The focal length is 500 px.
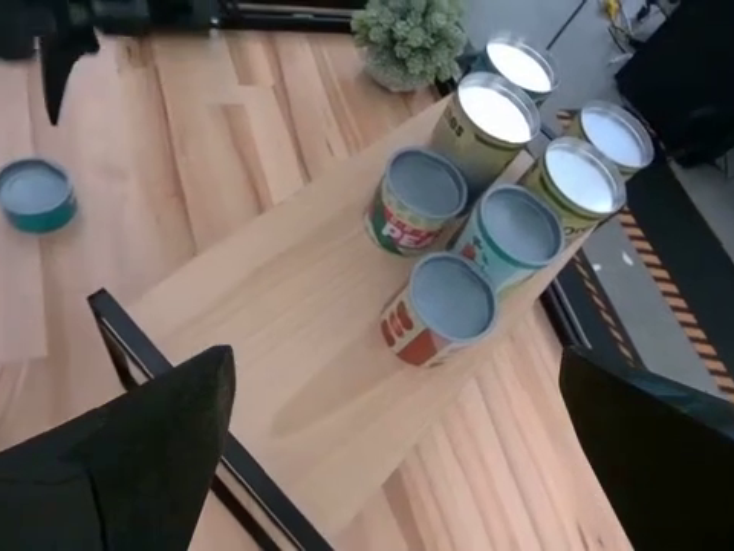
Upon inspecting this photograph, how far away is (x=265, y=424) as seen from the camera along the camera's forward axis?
307mm

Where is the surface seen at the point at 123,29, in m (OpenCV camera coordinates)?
(-0.156, -0.157, 0.312)

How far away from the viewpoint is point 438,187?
1.241 feet

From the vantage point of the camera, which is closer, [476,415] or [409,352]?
[409,352]

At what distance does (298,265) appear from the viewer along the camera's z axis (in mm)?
365

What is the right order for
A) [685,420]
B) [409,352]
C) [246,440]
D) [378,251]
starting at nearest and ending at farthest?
[685,420] → [246,440] → [409,352] → [378,251]

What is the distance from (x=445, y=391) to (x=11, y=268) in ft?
1.314

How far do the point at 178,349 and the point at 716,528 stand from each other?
0.296 metres

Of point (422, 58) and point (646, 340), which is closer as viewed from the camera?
point (422, 58)

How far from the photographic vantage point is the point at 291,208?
1.268 ft

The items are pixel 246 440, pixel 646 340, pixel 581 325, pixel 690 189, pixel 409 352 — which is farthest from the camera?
pixel 690 189

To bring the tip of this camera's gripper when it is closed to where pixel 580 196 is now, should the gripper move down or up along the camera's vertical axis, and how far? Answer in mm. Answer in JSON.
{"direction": "up", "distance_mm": 74}

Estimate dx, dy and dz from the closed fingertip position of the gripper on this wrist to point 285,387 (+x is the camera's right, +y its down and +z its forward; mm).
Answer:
(-62, 54, 212)

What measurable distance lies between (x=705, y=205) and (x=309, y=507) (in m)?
2.550

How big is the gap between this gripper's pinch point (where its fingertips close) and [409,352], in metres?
0.241

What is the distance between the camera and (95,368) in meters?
0.426

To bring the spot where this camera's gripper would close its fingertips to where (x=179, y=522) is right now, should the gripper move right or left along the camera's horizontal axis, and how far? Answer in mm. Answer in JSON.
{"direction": "left", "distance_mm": 39}

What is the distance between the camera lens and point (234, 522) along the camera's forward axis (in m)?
0.406

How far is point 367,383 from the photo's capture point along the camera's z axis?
1.117 feet

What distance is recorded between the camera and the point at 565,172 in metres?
0.355

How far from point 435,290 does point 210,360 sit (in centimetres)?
24.7

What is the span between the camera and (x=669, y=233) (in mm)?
2088

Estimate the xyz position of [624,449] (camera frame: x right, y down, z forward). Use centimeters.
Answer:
(4.5, 3.0, 8.6)

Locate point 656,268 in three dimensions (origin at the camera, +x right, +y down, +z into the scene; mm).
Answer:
(1148, -27, 1967)

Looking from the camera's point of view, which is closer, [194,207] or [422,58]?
[194,207]

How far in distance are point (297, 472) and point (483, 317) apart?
15.6cm

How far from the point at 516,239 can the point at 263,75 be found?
0.454 m
